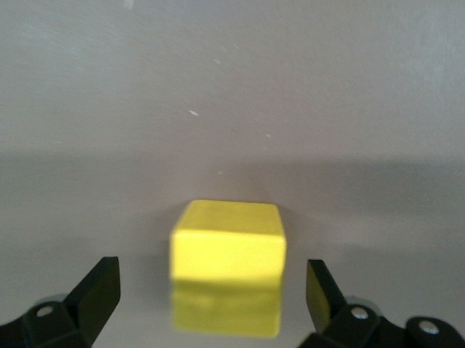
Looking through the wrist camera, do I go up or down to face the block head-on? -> In image space, the end effector points at the block after moving up.
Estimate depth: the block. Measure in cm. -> The range from the camera to the block is 13.5 cm.
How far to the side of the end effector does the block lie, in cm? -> Laterally, the block lies away from the gripper tips by 0.7 cm to the right.
